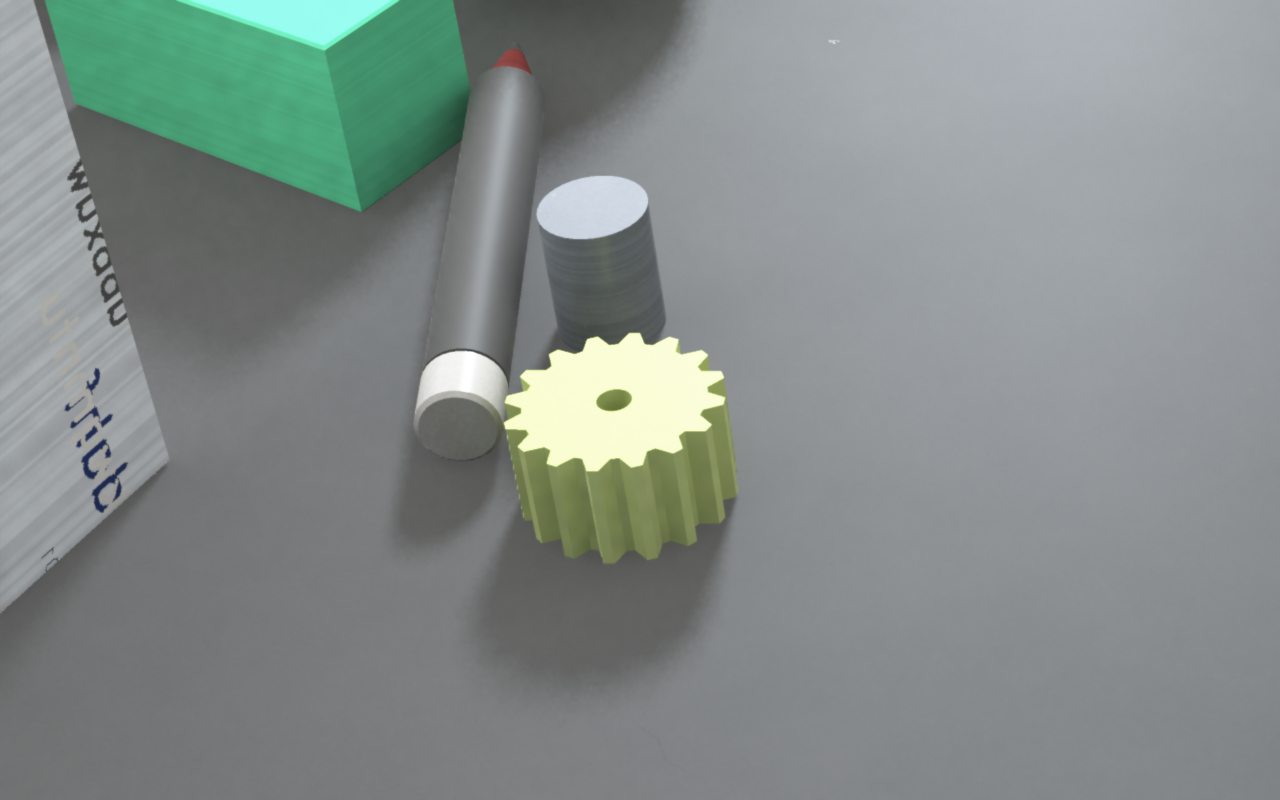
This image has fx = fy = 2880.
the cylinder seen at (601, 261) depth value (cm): 58.2
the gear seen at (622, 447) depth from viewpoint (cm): 53.4
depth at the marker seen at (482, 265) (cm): 59.7
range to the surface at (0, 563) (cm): 55.1
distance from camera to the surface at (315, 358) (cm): 60.9
